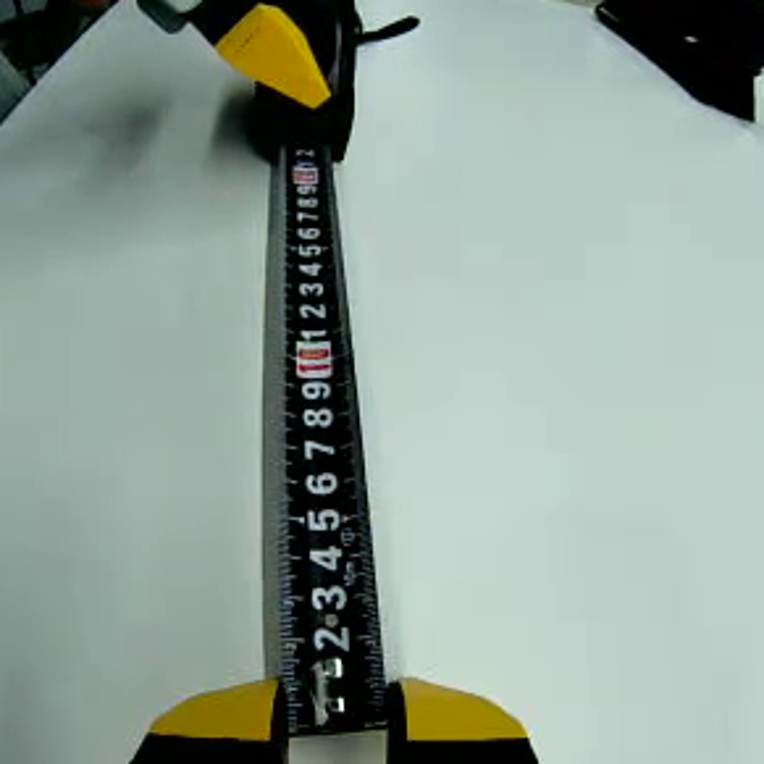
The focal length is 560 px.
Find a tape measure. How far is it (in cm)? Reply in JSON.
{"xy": [329, 665], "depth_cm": 11.1}
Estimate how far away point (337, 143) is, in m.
0.227
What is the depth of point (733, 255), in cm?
23.7
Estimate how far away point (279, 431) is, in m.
0.150
